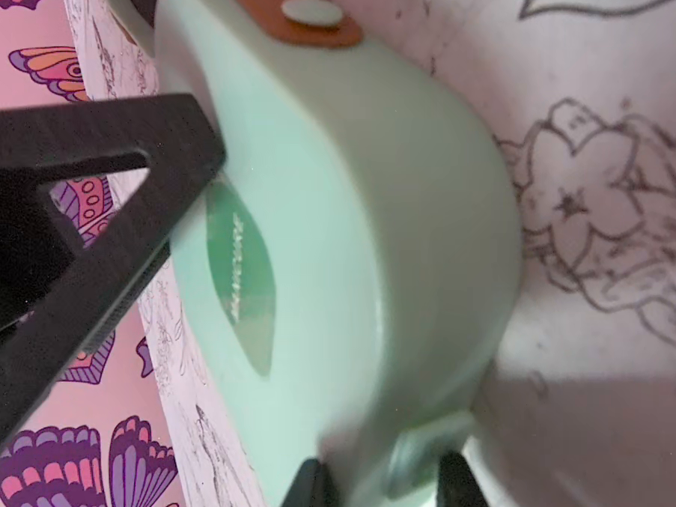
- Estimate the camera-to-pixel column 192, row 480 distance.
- About 46.3 cm.
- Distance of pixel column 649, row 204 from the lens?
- About 5.9 cm.
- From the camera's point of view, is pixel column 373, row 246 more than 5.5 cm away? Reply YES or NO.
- YES.
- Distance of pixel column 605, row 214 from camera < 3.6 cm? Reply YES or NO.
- NO.
